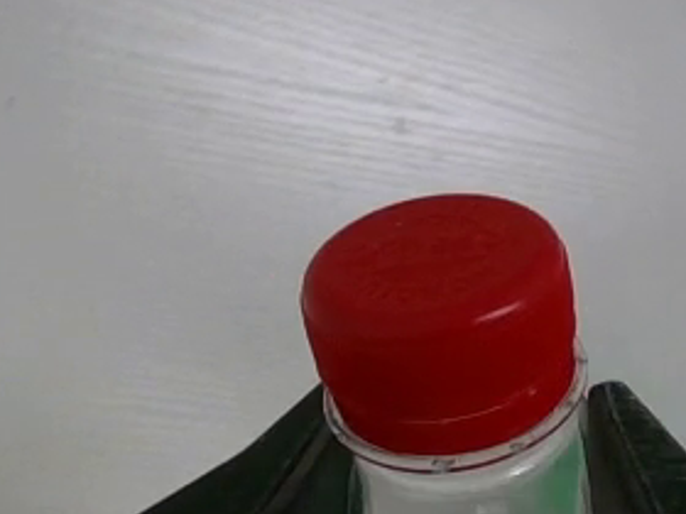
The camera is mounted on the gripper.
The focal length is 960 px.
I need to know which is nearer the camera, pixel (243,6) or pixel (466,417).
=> Pixel (466,417).
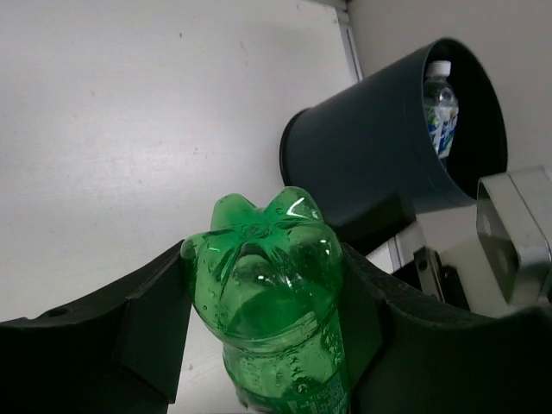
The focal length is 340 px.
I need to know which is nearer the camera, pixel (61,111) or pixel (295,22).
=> Pixel (61,111).
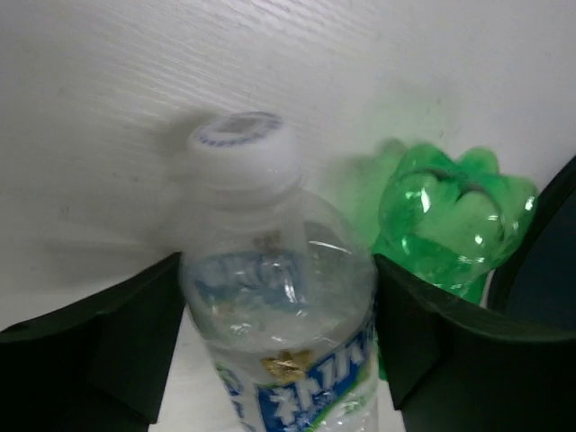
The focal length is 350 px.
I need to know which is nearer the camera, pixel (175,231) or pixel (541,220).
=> Pixel (175,231).
